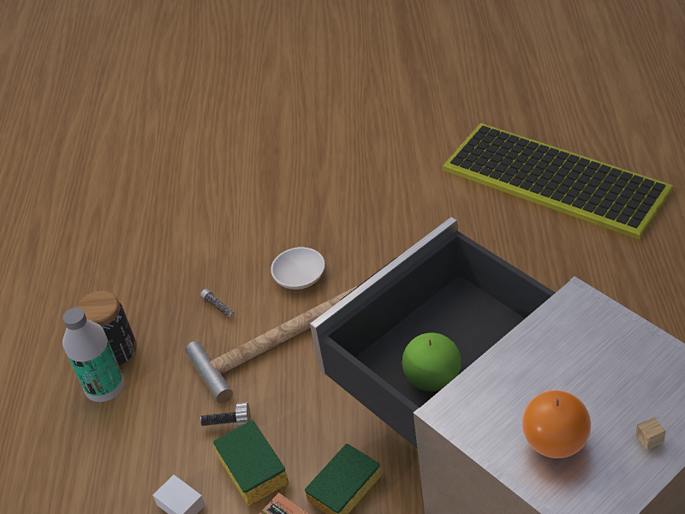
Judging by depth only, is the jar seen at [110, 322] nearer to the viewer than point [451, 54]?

yes

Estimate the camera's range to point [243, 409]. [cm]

149

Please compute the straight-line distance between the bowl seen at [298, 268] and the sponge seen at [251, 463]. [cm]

39

